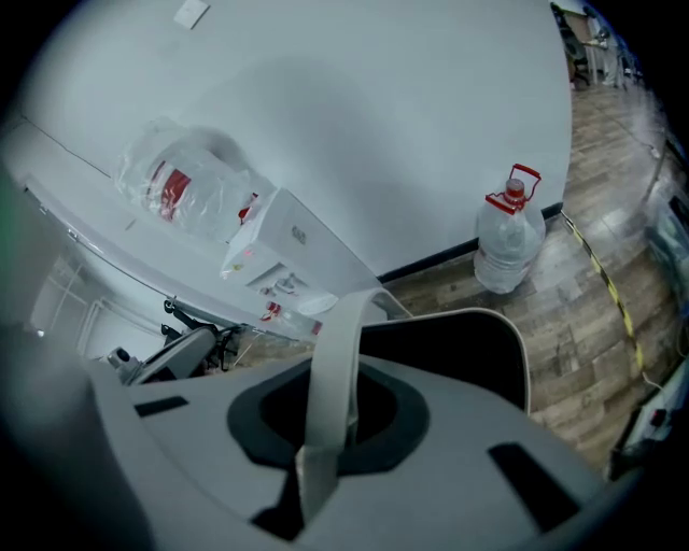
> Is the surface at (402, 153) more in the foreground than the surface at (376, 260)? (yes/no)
yes
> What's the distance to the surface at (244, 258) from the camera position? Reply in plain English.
The surface at (244, 258) is at a depth of 42.0 centimeters.
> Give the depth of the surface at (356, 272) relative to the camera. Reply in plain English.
From the lens, the surface at (356, 272) is about 77.9 centimeters away.
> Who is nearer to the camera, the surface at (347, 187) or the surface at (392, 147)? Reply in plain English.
Between the surface at (347, 187) and the surface at (392, 147), the one that comes first in depth is the surface at (392, 147).
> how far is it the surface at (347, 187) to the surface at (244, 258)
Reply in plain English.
The straight-line distance between the surface at (347, 187) and the surface at (244, 258) is 40.5 centimeters.
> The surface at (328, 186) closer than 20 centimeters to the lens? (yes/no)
no
